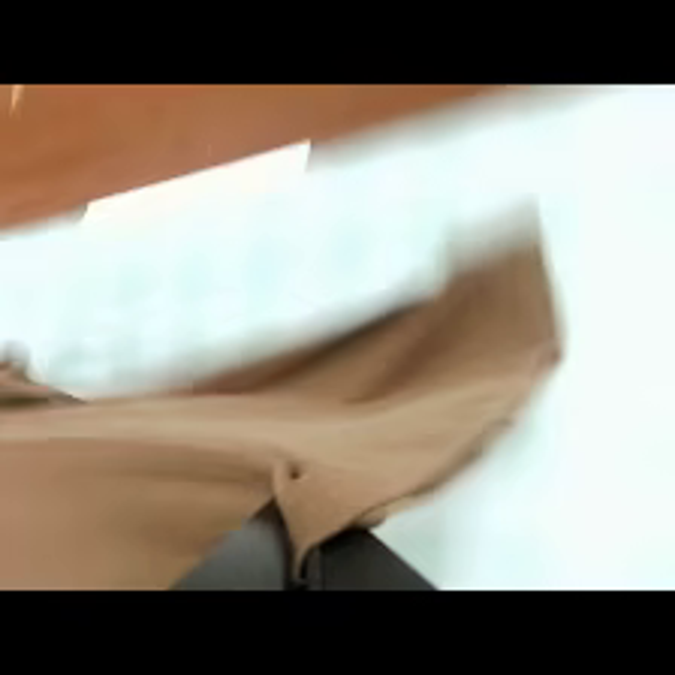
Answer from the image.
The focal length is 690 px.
Query: What's the distance to the spot at pixel (577, 516) from the camera position? Tell me briefly.
Result: Estimated at 462 millimeters.
Query: Please verify whether the lens is less than 300 millimeters from the spot at pixel (667, 435).
Result: no
Query: In the actual world, the spot at pixel (661, 411) is how far from the spot at pixel (664, 284)? Tell me briefly.
Result: 82 millimeters or so.
Query: Which object, the spot at pixel (360, 185) or the spot at pixel (664, 284), has more distance to the camera? Tell me briefly.
Result: The spot at pixel (360, 185) is deeper.
Query: Tell me by how much the spot at pixel (323, 311) is farther from the camera than the spot at pixel (661, 411). Tell me briefly.
Result: by 128 millimeters
